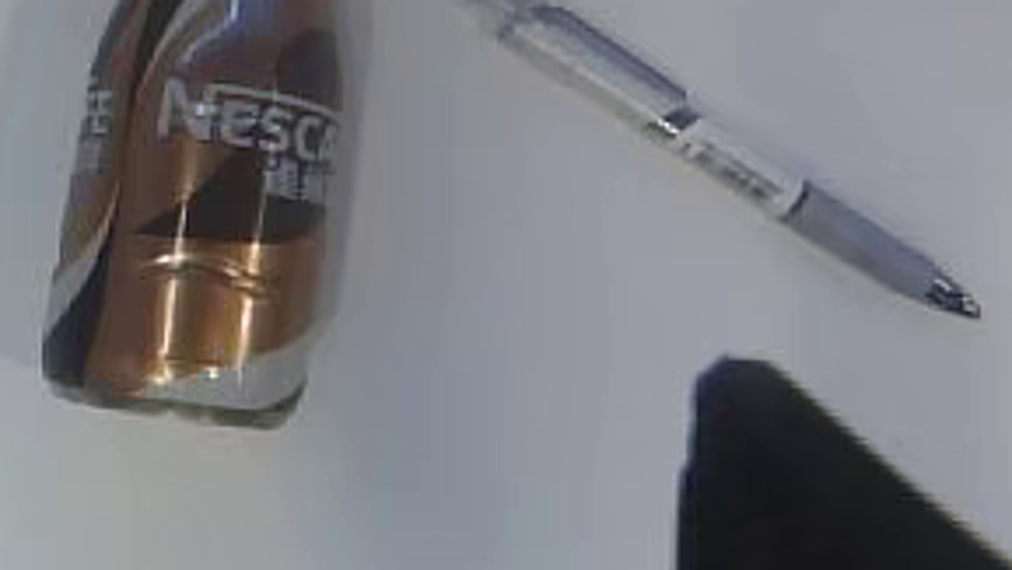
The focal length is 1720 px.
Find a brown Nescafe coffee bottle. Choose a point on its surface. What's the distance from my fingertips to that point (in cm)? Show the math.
Where the fingertips would meet: pixel (317, 485), depth: about 12.0 cm
Brown Nescafe coffee bottle: pixel (183, 302), depth: about 35.0 cm
Ahead = object depth - fingertip depth = 35.0 - 12.0 = 23.0 cm
Right of the fingertips: about -2.3 cm
Down from the fingertips: about 2.3 cm
Distance = sqrt(ahead^2 + right^2 + down^2) = sqrt(23.0^2 + (-2.3)^2 + 2.3^2) = 23.2 cm
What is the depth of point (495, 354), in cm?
41.6
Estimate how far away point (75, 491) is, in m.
0.399
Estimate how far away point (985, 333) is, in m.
0.434
